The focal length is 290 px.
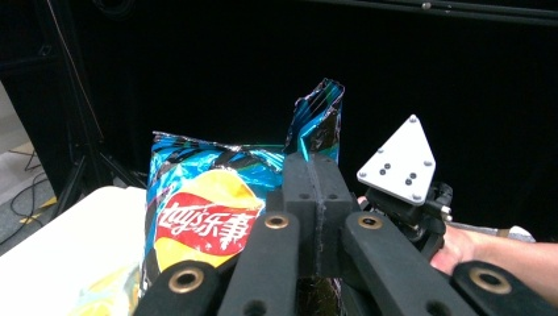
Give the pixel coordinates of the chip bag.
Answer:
[217, 212]

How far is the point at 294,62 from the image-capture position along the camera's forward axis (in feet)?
3.689

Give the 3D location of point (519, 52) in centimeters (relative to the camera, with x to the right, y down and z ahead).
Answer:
(81.8, -36.3, 96.7)

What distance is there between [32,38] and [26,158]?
1057 millimetres

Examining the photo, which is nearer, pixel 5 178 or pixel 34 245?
pixel 34 245

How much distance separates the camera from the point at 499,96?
1048 mm

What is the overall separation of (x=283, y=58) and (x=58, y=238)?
933mm

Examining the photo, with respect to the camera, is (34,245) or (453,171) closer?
(34,245)

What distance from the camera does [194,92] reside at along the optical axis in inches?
50.23

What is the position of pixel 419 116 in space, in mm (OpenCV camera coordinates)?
(558, -167, 1136)

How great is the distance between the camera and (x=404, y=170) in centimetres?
22.7

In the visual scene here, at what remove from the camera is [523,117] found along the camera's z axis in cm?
107.3

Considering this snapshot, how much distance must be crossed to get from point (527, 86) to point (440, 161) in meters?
0.391

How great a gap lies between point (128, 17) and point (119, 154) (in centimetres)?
65.2

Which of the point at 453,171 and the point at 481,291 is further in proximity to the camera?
the point at 453,171

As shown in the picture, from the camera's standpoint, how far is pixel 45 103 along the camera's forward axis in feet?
3.624

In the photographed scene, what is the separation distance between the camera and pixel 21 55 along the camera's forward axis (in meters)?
1.000

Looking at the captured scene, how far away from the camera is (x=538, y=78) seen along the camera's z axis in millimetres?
998
